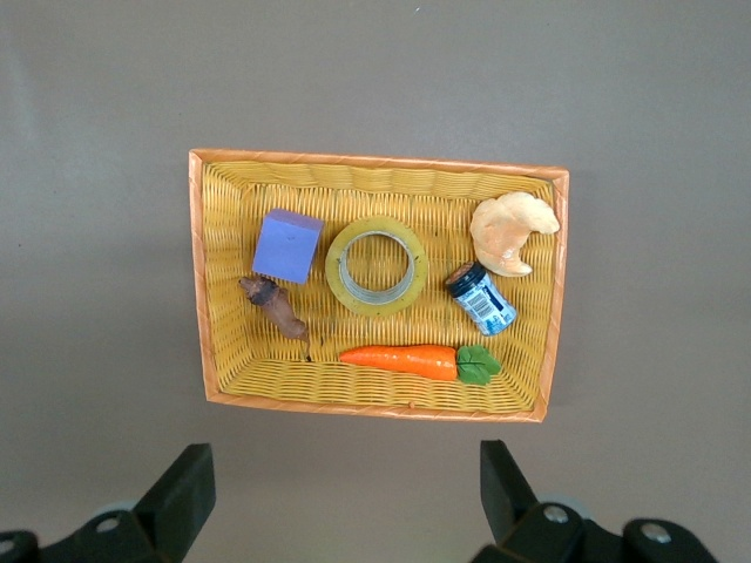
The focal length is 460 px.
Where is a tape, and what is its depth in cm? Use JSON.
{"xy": [364, 302], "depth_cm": 50.7}
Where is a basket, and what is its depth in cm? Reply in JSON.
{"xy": [256, 368], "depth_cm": 55.6}
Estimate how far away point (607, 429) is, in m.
0.581
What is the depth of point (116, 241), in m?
0.548
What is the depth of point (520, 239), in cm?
48.6
